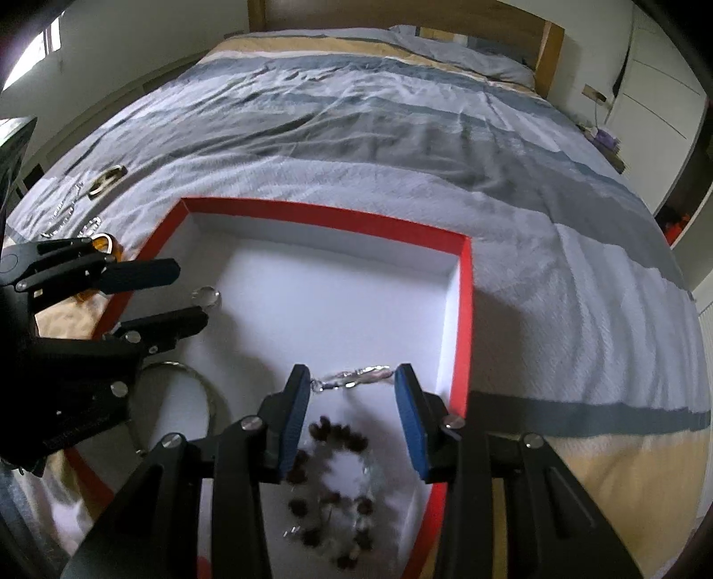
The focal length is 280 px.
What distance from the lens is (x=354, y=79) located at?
1.602 ft

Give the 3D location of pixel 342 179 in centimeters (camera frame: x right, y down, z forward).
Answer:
(-1.0, -10.7, 22.8)

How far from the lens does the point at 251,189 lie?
0.227m

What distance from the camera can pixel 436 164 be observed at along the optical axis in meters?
0.247

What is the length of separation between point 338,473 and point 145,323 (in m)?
0.118

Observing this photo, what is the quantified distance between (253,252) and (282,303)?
0.049 meters

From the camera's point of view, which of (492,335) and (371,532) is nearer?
(371,532)

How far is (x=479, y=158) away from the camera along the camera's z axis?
0.873 feet

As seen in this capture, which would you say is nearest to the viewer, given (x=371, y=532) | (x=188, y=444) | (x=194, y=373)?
(x=188, y=444)

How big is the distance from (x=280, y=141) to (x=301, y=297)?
0.220m

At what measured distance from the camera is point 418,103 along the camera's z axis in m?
0.382

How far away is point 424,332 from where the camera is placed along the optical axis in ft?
0.505

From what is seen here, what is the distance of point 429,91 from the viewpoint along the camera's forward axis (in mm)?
448

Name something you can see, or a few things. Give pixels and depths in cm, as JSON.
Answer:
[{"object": "silver clasp", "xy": [352, 379], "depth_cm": 14.1}]

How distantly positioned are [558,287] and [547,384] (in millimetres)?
83

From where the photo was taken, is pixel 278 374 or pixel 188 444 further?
pixel 278 374

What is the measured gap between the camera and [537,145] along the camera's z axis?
33.2cm

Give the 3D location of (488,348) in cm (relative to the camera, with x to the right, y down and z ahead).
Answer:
(8.1, 2.9, 14.8)
